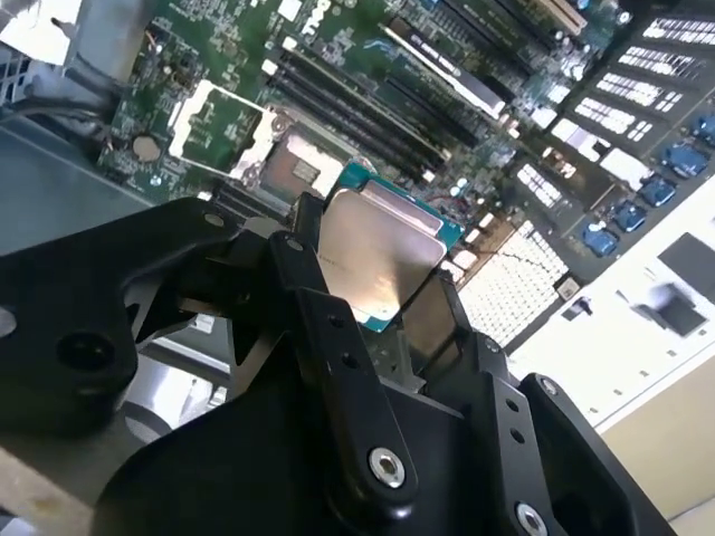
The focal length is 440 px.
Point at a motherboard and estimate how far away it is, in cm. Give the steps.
Location: (254, 97)
Endpoints: (116, 112), (533, 112)
Size in pixels = 533 - 116 = 417 px
Actual size: about 32.3 cm
Depth = focal length * actual size / size in pixels = 440 * 32.3 / 417 = 34.1 cm
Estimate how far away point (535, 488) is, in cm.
7.3
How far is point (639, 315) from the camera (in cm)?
49.5
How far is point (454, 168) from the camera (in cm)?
36.6
